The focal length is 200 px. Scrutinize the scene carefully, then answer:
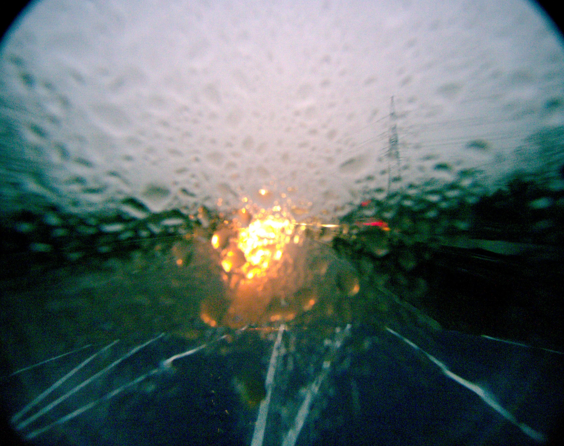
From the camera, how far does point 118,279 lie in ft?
21.7

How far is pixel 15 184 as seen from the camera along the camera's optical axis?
601 inches

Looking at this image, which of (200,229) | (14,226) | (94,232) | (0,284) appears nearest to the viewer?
(0,284)

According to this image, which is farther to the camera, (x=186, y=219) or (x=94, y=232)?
(x=186, y=219)

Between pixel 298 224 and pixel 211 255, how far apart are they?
42738 mm

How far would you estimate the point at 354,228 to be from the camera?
10.2 meters

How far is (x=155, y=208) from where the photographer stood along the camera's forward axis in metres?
34.3

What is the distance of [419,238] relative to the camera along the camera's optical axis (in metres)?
5.46

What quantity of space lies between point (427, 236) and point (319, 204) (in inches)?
132

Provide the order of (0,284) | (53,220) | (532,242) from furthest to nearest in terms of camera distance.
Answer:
(53,220) → (0,284) → (532,242)

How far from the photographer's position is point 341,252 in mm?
10108

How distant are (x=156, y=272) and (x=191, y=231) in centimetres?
3557

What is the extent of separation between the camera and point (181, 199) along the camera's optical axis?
131ft

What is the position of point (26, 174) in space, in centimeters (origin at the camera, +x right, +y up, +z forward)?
(-1795, 354, 1386)

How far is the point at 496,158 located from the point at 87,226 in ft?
225

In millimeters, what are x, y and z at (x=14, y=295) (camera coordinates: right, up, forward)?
(-10080, -2627, 7424)

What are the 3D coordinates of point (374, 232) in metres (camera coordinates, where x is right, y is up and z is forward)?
(3.77, -0.29, 8.20)

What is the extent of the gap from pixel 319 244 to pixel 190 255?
835 centimetres

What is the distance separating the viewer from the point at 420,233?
17.9ft

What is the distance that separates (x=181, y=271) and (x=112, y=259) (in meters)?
6.70

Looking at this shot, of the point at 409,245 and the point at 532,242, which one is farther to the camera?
the point at 409,245

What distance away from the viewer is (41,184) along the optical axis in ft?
45.6

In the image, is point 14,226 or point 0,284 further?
point 14,226
